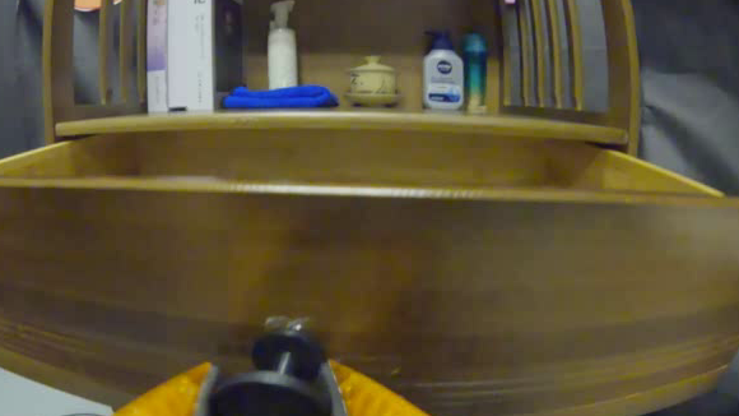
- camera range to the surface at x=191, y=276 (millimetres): 137
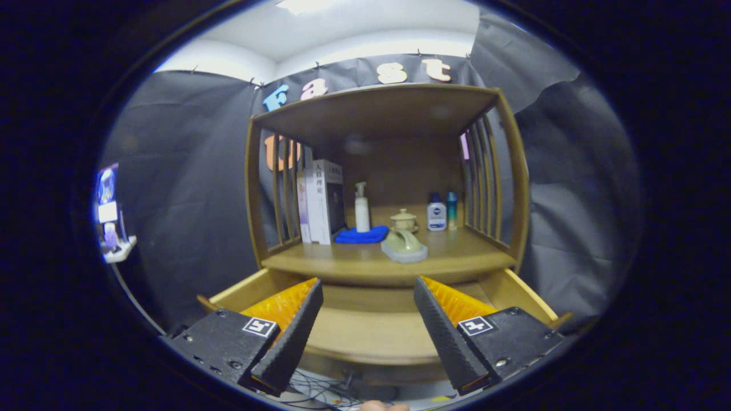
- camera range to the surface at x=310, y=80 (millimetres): 1017
